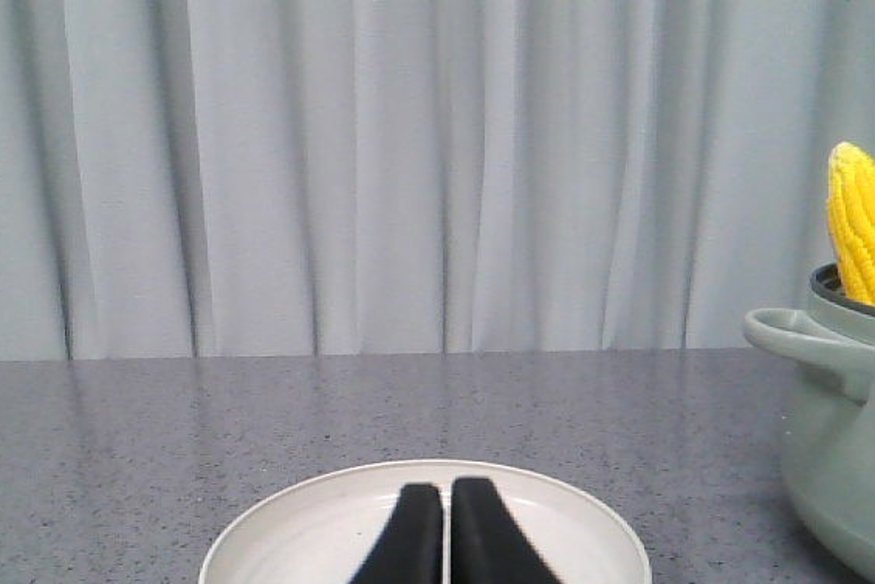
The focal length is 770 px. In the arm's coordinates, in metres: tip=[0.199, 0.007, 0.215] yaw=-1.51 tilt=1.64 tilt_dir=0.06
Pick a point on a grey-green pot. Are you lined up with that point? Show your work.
Grey-green pot: at (871, 411)
Going straight down, the gripper lands: below the image
Gap right in the image: about 0.181 m
Gap up in the image: about 0.189 m
Image right, in the arm's axes = (cos(yaw), sin(yaw)) = (cos(-1.51), sin(-1.51)) = (0.061, -0.998)
Image up, in the arm's axes = (-sin(yaw), cos(yaw)) = (0.998, 0.061)
Move = gap right * image right + gap up * image up = 0.181 * (0.061, -0.998) + 0.189 * (0.998, 0.061) = (0.200, -0.169) m
Target = tip + move = (0.199, 0.007) + (0.200, -0.169) = (0.399, -0.162) m
Length of the move = sqrt(0.200^2 + (-0.169)^2) = 0.262 m
Lined up (within 0.02 m)? 0.262 >= 0.02, so no
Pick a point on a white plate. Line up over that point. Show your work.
White plate: at (276, 569)
Going straight down, the gripper lands: below the image
Gap right in the image: about -0.076 m
Gap up in the image: about 0.207 m
Image right, in the arm's axes = (cos(yaw), sin(yaw)) = (cos(-1.51), sin(-1.51)) = (0.061, -0.998)
Image up, in the arm's axes = (-sin(yaw), cos(yaw)) = (0.998, 0.061)
Move = gap right * image right + gap up * image up = -0.076 * (0.061, -0.998) + 0.207 * (0.998, 0.061) = (0.202, 0.088) m
Target = tip + move = (0.199, 0.007) + (0.202, 0.088) = (0.401, 0.095) m
Length of the move = sqrt(0.202^2 + 0.088^2) = 0.220 m
Lined up already (within 0.02 m)? 0.220 >= 0.02, so no
